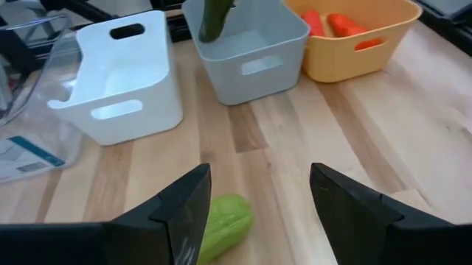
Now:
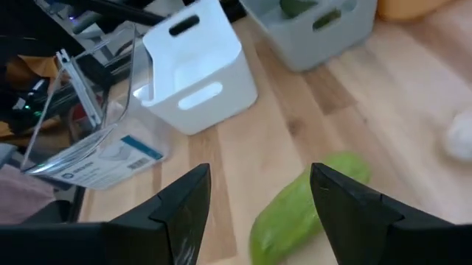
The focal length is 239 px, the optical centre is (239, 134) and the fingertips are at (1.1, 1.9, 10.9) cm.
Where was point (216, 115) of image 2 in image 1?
[135, 131]
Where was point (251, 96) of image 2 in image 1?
[175, 119]
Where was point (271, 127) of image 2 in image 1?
[186, 153]
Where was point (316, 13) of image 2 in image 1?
[247, 59]
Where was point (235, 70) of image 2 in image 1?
[158, 92]
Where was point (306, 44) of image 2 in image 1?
[234, 83]
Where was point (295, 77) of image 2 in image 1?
[221, 109]
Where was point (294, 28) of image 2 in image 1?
[226, 66]
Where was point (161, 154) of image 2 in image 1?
[64, 160]
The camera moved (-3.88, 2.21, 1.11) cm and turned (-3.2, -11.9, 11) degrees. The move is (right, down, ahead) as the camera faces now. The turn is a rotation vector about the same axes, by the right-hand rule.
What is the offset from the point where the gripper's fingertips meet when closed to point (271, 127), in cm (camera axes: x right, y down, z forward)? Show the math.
In image 1: (186, 153)
Lens distortion: small
With the camera's turn undone = (186, 153) rotated by (3.2, 11.9, -11) degrees = (239, 144)
Shift in x = 239 - 271 = -32 px
Pixels from centre = 239 - 239 = 0 px
Depth = (focal length · move right - pixels from centre · move ahead) / shift = (239 · (-3.88) - 0 · 1.11) / (-32) = (-927.32 - 0) / (-32) = -927.32 / (-32) = 29.0 cm
Right of the camera = (x - centre x) · depth / focal length = (271 - 239) · 29.0 / 239 = 3.9 cm
Down from the camera = (y - centre y) · depth / focal length = (127 - 134) · 29.0 / 239 = -0.8 cm
Offset = (right, down, depth) - fingertips = (3.9, -0.8, 29.0) - (1.1, 1.9, 10.9) = (2.8, -2.7, 18.1) cm
If I closed now, would that point be between the fingertips? no
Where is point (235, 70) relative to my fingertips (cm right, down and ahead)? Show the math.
In image 1: (158, 92)
Lens distortion: small
With the camera's turn undone = (158, 92) rotated by (3.2, 11.9, -11) degrees = (202, 92)
Shift in x = 202 - 235 = -33 px
Pixels from centre = 202 - 239 = -37 px
Depth = (focal length · move right - pixels from centre · move ahead) / shift = (239 · (-3.88) - (-37) · 1.11) / (-33) = (-927.32 - (-41.07)) / (-33) = -886.25 / (-33) = 26.9 cm
Right of the camera = (x - centre x) · depth / focal length = (235 - 239) · 26.9 / 239 = -0.5 cm
Down from the camera = (y - centre y) · depth / focal length = (70 - 134) · 26.9 / 239 = -7.2 cm
Offset = (right, down, depth) - fingertips = (-0.5, -7.2, 26.9) - (1.1, 1.9, 10.9) = (-1.6, -9.1, 16.0) cm
If I closed now, would that point be between the fingertips? no
